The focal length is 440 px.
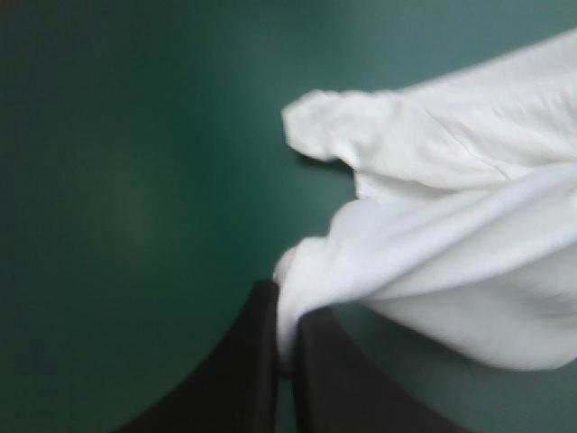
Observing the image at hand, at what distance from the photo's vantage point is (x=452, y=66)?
16.05 inches

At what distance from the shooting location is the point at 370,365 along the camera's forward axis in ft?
0.255

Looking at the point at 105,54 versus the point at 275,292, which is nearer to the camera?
the point at 275,292

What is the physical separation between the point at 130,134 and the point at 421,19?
1.020 ft

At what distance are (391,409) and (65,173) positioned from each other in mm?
474

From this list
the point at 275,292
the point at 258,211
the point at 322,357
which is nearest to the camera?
the point at 322,357

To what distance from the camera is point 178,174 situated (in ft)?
1.441

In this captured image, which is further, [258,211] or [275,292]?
[258,211]

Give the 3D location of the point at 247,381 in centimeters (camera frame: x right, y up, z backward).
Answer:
(-0.6, -3.0, -7.2)

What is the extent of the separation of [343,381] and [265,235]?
0.321 m

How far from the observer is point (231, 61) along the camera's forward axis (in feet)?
1.517

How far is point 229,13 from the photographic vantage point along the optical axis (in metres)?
0.480

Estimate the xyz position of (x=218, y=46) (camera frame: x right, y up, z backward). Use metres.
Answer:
(-0.070, 0.156, -0.471)

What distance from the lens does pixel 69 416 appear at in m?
0.388

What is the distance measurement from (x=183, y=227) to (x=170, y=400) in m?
0.361

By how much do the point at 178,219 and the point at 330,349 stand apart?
14.06 inches

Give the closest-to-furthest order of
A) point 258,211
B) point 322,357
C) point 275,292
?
point 322,357 → point 275,292 → point 258,211

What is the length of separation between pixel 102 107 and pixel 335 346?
46.4 cm

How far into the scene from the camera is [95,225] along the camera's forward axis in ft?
1.451

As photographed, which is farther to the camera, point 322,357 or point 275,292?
point 275,292

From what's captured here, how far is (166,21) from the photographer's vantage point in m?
0.495

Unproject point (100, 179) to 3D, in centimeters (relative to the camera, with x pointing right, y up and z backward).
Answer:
(-18.8, 1.5, -45.7)

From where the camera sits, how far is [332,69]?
435mm
